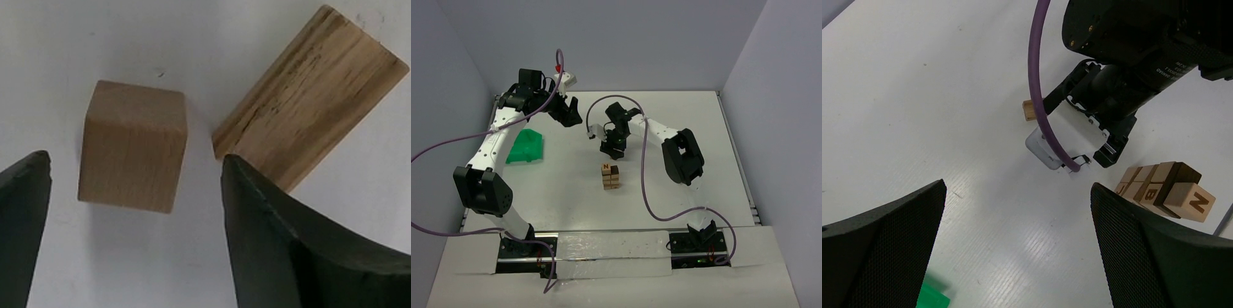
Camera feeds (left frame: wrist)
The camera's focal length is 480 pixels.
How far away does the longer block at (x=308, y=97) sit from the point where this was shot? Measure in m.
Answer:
0.148 m
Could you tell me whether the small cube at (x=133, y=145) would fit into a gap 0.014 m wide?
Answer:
no
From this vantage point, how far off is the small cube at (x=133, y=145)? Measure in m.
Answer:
0.139 m
